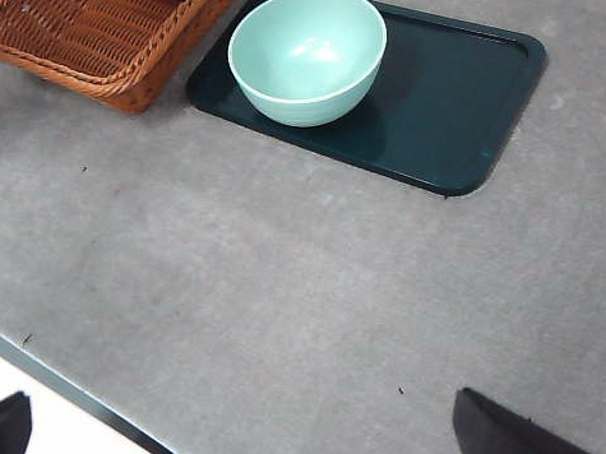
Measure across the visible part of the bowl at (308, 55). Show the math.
True size ≈ 12.1 cm
Edges: (242, 93), (380, 16)
Size in the image = √((380 - 242)² + (93 - 16)²) = 158 px
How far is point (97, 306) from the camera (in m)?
0.44
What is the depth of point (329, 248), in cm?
42.4
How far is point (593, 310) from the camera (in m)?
0.37
